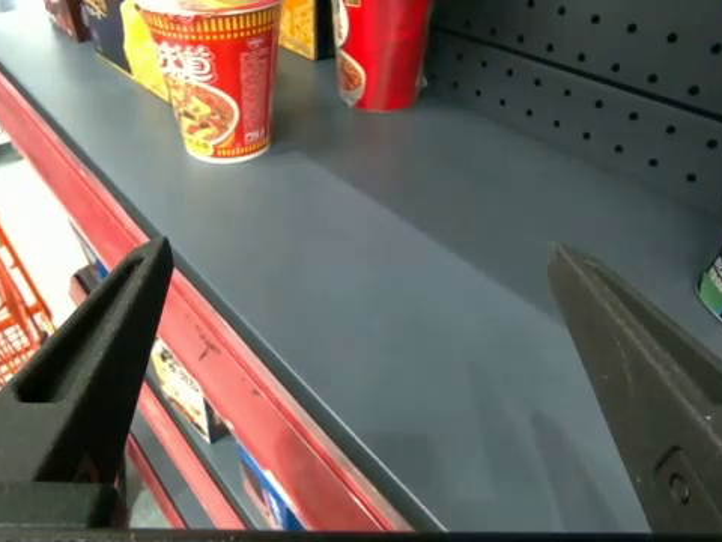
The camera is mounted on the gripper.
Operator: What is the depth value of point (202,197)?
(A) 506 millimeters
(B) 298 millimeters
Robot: (B) 298 millimeters
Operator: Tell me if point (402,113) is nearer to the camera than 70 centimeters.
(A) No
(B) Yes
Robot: (B) Yes
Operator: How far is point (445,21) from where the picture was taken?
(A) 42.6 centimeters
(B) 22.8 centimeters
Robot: (A) 42.6 centimeters
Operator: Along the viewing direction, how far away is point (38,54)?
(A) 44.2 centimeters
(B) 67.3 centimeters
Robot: (A) 44.2 centimeters
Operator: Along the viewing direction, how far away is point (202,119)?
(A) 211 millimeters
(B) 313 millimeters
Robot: (B) 313 millimeters
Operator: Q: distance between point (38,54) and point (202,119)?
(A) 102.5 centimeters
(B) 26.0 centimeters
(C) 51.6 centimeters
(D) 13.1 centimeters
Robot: (B) 26.0 centimeters
